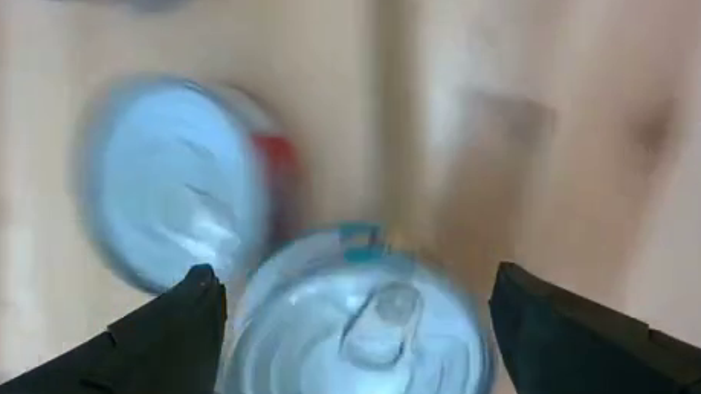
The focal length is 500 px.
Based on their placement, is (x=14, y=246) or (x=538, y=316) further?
(x=14, y=246)

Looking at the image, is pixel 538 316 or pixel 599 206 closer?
pixel 538 316

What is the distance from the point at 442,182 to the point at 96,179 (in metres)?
0.145

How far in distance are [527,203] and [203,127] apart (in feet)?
0.444

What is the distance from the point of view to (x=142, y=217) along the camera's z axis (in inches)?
7.28

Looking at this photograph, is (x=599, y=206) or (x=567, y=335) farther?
(x=599, y=206)

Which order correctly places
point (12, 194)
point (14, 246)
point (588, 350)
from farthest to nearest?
point (14, 246) → point (12, 194) → point (588, 350)

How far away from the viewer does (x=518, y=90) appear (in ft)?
0.678

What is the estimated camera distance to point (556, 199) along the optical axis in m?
0.210

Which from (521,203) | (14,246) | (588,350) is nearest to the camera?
(588,350)

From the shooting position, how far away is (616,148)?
0.199 metres

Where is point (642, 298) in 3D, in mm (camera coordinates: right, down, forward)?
(116, 41, 205)

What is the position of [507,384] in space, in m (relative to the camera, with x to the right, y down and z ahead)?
(0.071, 0.086, 0.230)

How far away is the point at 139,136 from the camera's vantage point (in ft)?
0.589

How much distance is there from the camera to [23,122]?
24.7 cm

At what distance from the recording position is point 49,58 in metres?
0.230

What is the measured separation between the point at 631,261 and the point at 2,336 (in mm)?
405

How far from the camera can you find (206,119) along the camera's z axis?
169 mm

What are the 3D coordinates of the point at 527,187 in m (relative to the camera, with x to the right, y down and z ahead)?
(0.073, -0.004, 0.212)

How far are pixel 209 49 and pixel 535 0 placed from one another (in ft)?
0.427

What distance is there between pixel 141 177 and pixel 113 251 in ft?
0.115

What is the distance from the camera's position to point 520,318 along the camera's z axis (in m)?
0.095
